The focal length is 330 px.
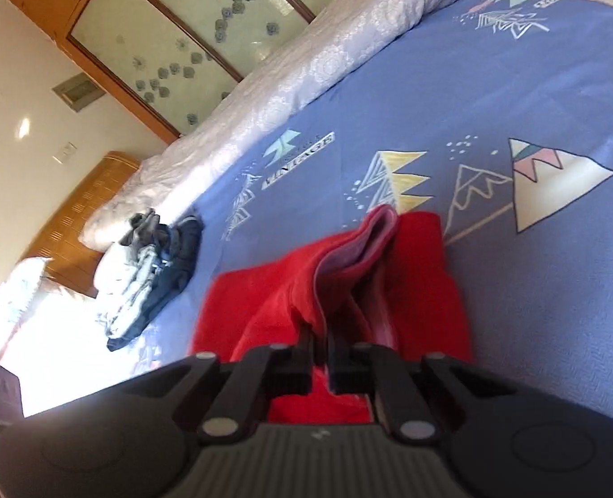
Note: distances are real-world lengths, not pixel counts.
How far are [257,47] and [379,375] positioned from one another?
2279mm

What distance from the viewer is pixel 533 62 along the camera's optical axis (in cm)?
31.0

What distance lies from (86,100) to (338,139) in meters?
2.141

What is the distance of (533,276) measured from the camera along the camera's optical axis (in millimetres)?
195

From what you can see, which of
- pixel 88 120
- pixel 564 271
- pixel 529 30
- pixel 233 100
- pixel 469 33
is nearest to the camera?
pixel 564 271

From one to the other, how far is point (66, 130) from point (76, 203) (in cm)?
59.3

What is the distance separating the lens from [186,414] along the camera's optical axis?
0.212ft

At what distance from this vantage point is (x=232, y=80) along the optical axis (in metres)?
2.030

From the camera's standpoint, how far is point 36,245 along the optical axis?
1.172m

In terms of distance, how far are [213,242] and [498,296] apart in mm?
610

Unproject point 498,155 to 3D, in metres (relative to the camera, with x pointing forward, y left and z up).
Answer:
(0.286, -0.190, 0.094)

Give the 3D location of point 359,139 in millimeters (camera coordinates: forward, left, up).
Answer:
(519, -86, 178)

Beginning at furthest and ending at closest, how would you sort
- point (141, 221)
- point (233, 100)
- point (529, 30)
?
point (233, 100) > point (141, 221) > point (529, 30)

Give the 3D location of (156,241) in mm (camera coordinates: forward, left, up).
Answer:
(663, 319, 17)

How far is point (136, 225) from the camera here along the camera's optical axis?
0.665m

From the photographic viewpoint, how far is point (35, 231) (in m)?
1.256

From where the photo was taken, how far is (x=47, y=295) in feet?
2.993

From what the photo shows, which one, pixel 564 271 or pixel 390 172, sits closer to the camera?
pixel 564 271

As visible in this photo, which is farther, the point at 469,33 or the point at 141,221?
the point at 141,221

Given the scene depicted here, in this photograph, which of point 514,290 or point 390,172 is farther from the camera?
point 390,172

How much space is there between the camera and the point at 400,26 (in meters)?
0.656

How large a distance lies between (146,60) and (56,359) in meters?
2.000

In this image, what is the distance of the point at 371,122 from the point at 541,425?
54.7 centimetres
